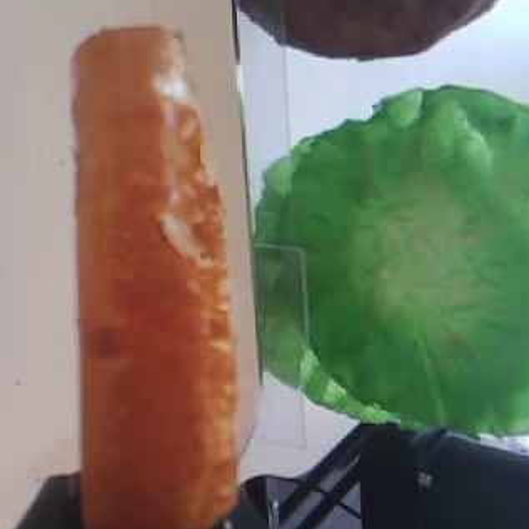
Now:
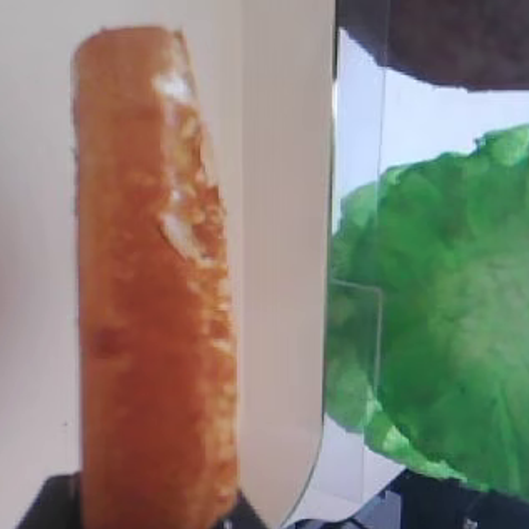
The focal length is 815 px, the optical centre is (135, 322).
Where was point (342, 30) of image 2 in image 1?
[243, 15]
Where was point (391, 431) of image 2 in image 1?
[330, 384]
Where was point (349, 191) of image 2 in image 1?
[269, 163]
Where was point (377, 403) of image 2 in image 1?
[315, 358]
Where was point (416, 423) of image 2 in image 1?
[350, 372]
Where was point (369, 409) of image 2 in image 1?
[306, 364]
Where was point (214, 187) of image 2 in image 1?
moved
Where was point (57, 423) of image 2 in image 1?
[11, 384]
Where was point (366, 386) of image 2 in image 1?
[301, 342]
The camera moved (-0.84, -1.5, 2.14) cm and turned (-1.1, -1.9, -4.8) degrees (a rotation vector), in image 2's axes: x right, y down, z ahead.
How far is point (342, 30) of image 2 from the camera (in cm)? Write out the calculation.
Same point in image 1: (243, 15)
Lens distortion: small
Corrected for the turn = (243, 15) rotated by (1.1, 1.9, 4.8) degrees = (298, 7)
Disparity in x = 298 - 342 = -44 px
Pixels from centre = 298 - 135 = 163 px
Depth = (focal length * move right - pixels from centre * move ahead) / disparity = (815 * (-0.84) - 163 * 2.14) / (-44) = (-684.6 - 348.82) / (-44) = -1033.42 / (-44) = 23.5 cm
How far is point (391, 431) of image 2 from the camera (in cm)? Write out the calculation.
Same point in image 1: (330, 384)
Lens distortion: small
Corrected for the turn = (330, 384) rotated by (1.1, 1.9, 4.8) degrees = (353, 386)
Disparity in y = 386 - 431 = -45 px
Pixels from centre = 386 - 322 = 64 px
Depth = (focal length * move down - pixels from centre * move ahead) / disparity = (815 * (-1.5) - 64 * 2.14) / (-45) = (-1222.5 - 136.96) / (-45) = -1359.46 / (-45) = 30.2 cm
